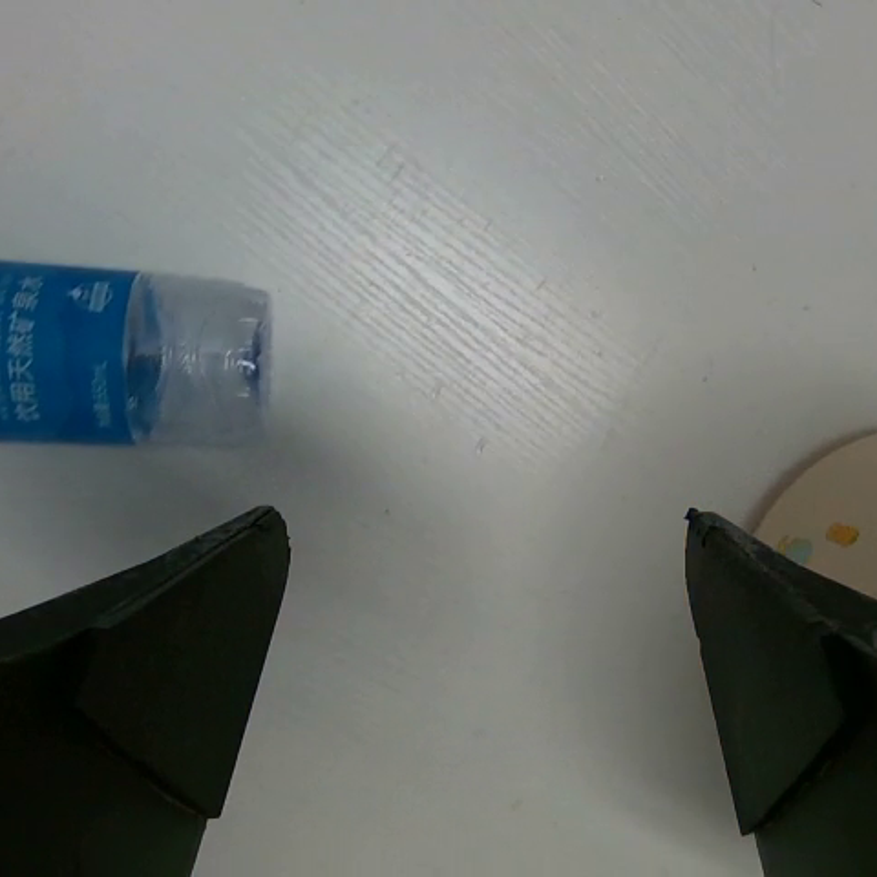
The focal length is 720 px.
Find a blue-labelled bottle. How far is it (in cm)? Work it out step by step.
Pixel: (53, 355)
Opposite edges: (100, 443), (105, 271)
Size in the image = √((105 - 100)² + (443 - 271)²) = 172 px
Actual size ≈ 5.9 cm
Depth = focal length × actual size / size in the image = 720 × 5.9 / 172 = 24.7 cm
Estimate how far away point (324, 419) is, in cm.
31.5
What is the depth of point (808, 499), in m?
0.35
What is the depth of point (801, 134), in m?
0.35
